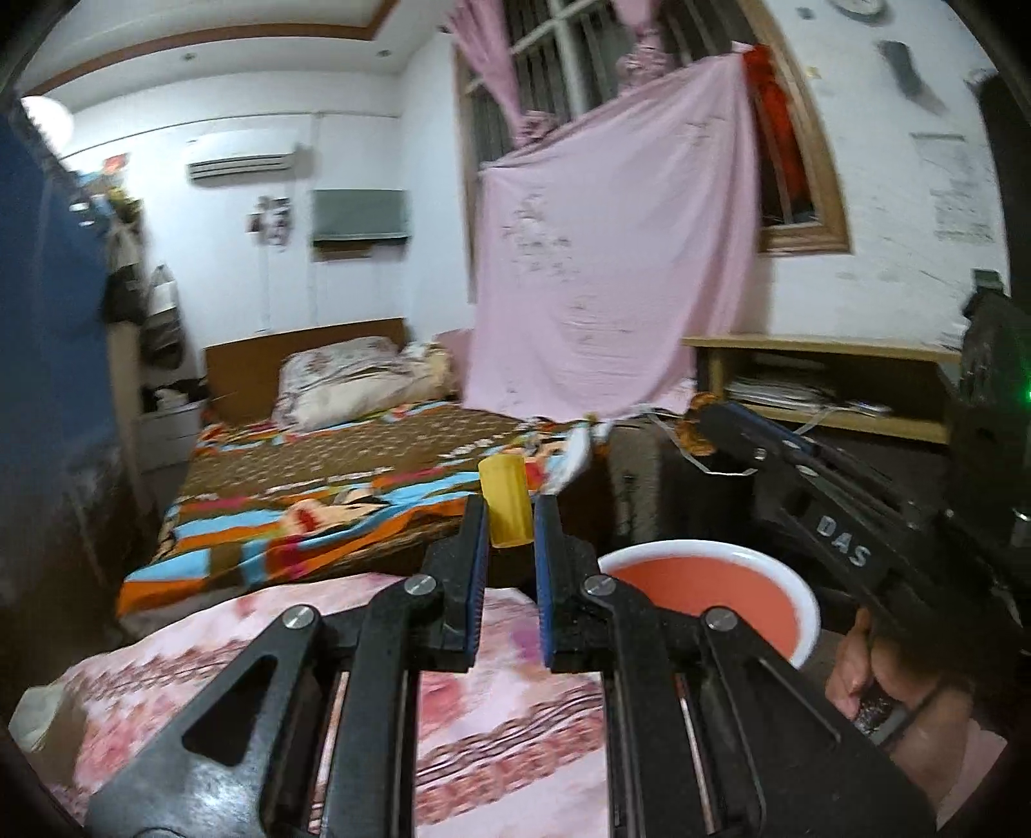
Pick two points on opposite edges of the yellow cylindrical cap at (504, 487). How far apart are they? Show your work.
Actual size ≈ 3.0 cm
Endpoints: (500, 453), (512, 547)
Size in pixels = √((512 − 500)² + (547 − 453)²) = 95 px
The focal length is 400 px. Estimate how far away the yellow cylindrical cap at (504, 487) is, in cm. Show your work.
Distance from the camera = focal length × actual size / size in pixels = 400 × 3.0 / 95 = 12.6 cm
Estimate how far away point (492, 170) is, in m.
1.725
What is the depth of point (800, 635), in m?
0.252
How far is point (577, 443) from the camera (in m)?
0.959
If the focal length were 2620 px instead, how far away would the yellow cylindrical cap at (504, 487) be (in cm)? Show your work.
Distance from the camera = focal length × actual size / size in pixels = 2620 × 3.0 / 95 = 82.7 cm
